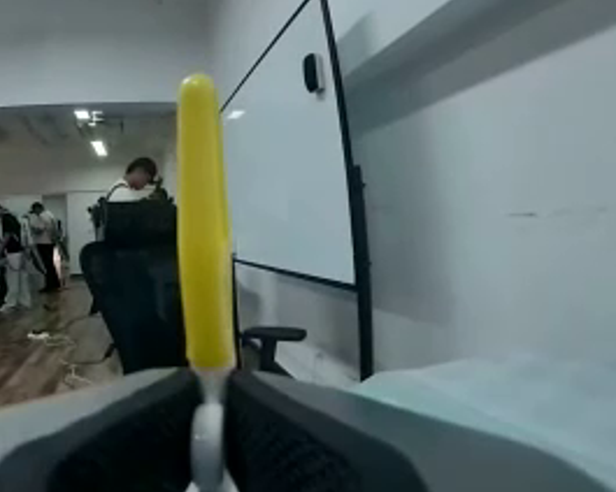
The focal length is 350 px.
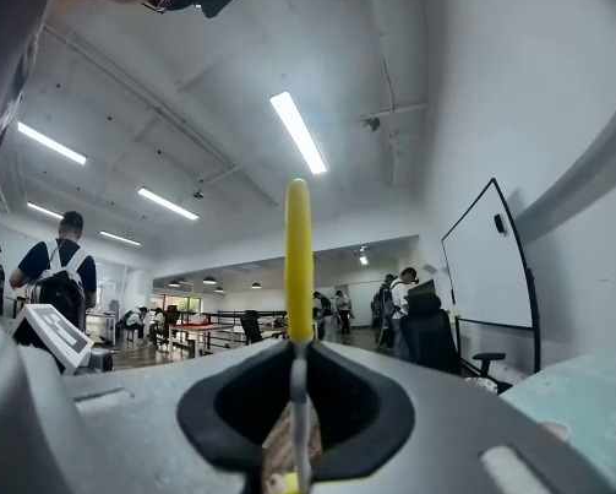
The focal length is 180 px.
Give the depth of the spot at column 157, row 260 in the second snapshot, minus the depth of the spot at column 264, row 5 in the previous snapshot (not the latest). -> 3.76 meters.
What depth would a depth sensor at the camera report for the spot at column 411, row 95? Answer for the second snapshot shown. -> 1.67 meters.
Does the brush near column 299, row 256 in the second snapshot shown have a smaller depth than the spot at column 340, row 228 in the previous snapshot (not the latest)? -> Yep.
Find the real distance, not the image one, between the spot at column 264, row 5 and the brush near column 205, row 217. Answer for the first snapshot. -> 2.06 meters.
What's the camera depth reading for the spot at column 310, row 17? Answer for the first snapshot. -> 1.01 meters.
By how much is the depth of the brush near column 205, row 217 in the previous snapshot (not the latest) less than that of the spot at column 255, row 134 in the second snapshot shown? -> 2.38 meters.
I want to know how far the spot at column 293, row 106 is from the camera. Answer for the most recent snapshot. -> 1.58 meters.
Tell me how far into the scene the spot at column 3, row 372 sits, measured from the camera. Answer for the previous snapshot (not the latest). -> 2.06 meters.
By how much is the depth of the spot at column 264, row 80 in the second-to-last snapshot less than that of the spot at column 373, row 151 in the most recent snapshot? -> 1.34 meters.
